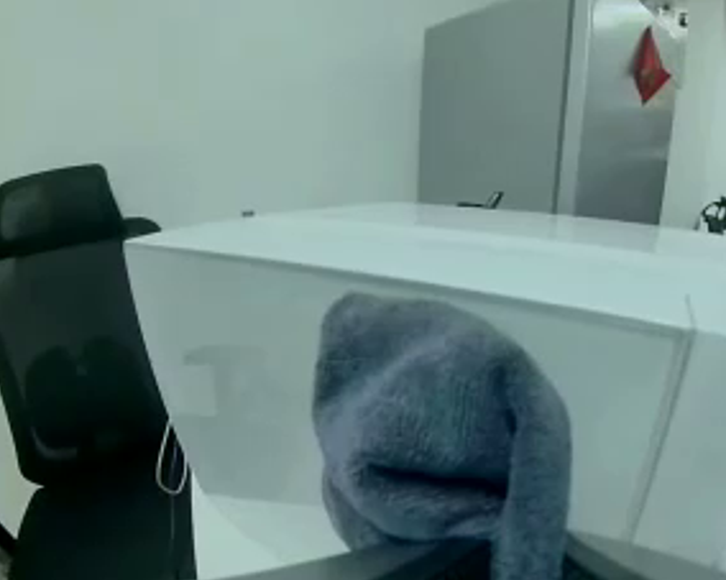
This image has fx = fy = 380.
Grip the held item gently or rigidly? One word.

Gently

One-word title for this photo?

Office

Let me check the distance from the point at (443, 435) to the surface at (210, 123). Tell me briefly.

About 115.7 centimeters apart.

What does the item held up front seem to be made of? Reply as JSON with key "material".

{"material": "soft fabric"}

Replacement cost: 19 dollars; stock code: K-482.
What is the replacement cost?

19 dollars

